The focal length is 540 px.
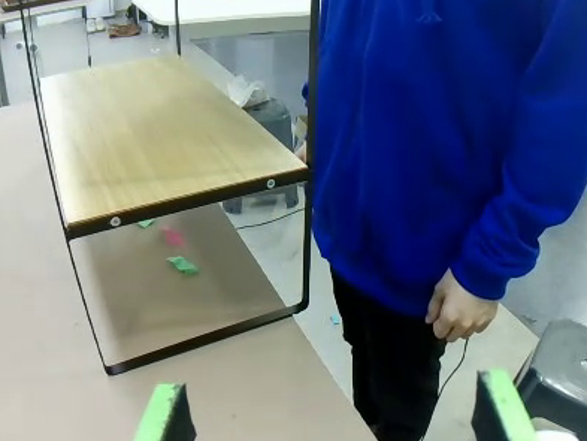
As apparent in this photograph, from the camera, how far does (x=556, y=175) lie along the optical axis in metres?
0.465

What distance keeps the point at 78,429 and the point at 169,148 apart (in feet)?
0.851

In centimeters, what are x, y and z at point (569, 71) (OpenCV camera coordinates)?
(24.3, -13.4, 41.9)

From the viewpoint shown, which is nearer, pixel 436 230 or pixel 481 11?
pixel 481 11

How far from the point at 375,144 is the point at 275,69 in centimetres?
199.5

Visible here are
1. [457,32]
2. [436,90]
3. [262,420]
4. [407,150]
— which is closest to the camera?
[262,420]

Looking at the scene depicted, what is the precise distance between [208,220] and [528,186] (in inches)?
15.18

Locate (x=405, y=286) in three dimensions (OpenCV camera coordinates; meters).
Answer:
(0.142, 0.083, 0.668)

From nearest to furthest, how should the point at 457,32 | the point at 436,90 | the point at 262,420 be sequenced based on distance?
the point at 262,420, the point at 457,32, the point at 436,90

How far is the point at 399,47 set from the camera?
507mm

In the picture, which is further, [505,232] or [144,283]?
[144,283]

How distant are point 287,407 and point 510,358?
1.355 m

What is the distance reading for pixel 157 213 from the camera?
1.332 ft

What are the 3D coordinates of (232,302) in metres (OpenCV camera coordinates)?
(-0.063, 0.085, 0.548)

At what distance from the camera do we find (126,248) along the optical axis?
619 mm

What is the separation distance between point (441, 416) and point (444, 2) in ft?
4.071

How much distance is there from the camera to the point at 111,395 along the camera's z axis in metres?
0.438

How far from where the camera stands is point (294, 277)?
1.918m

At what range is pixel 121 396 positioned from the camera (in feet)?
1.433

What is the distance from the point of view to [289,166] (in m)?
0.453

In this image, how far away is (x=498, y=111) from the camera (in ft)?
1.617

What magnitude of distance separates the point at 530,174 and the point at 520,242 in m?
0.076
